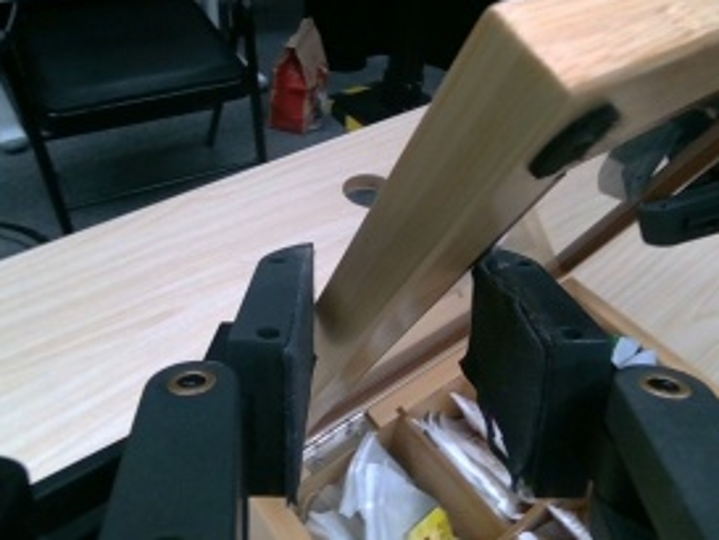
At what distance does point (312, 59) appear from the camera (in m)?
1.599

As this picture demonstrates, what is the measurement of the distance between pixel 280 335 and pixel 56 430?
0.312 metres

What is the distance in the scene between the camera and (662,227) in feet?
0.860

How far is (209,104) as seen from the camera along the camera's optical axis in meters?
1.105

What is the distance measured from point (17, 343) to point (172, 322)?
9.8 centimetres

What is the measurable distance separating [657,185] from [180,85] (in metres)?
0.977

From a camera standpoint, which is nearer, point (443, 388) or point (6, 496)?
point (6, 496)

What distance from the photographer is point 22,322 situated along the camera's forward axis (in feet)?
1.239

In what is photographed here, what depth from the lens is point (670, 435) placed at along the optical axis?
62 millimetres

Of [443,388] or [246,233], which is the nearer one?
[443,388]

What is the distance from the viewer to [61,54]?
1.078m

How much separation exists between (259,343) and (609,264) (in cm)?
45.6

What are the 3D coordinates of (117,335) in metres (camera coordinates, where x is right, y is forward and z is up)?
(-0.162, 0.378, -0.044)

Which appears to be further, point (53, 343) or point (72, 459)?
point (53, 343)

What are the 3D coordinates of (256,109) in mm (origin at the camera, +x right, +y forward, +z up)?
(-217, 1197, 339)

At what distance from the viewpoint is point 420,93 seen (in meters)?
1.727

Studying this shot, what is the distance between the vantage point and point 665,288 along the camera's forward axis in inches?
18.07

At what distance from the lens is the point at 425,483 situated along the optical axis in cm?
26.7

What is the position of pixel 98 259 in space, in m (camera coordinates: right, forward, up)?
(-0.197, 0.426, 0.008)

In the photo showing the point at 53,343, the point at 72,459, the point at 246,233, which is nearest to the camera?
the point at 72,459

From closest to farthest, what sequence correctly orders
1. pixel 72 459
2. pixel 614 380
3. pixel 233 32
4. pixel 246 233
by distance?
pixel 614 380
pixel 72 459
pixel 246 233
pixel 233 32

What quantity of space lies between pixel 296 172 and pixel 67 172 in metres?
1.231

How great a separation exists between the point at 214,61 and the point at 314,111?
609 mm
